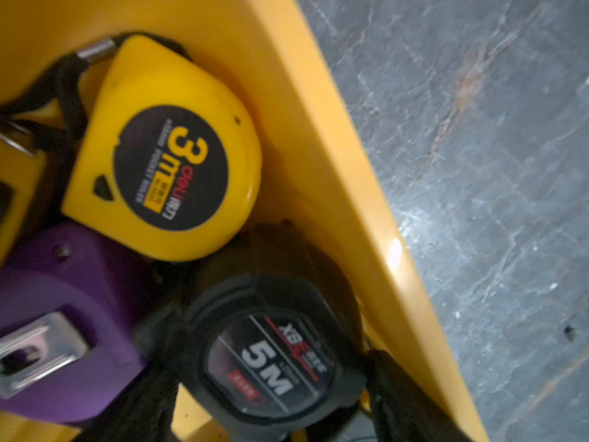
(1) L/R offset to the purple tape measure at [39, 351] from the tips in mm? Answer in JSON. Use signs: + is left.
Solution: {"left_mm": 72}
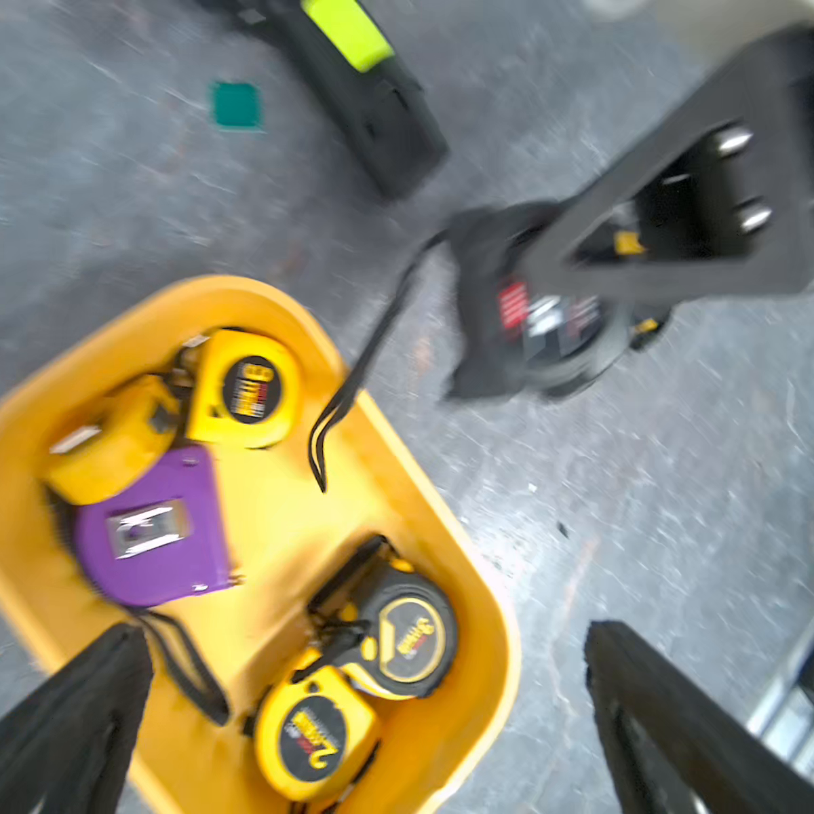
(2) L/R offset to the purple tape measure at [151, 538] from the tips in mm? Answer in JSON. Count left as positive.
Solution: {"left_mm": 98}
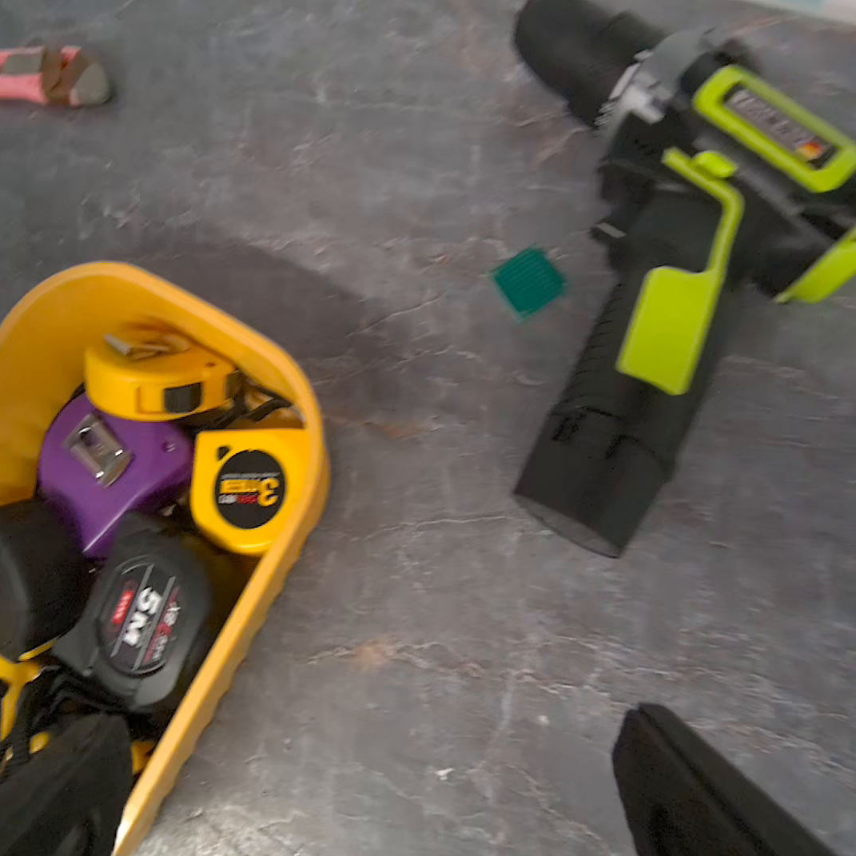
(3) L/R offset to the tape measure at [156, 377] from the tips in mm? Answer in JSON. Count left as positive.
Solution: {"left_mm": 99}
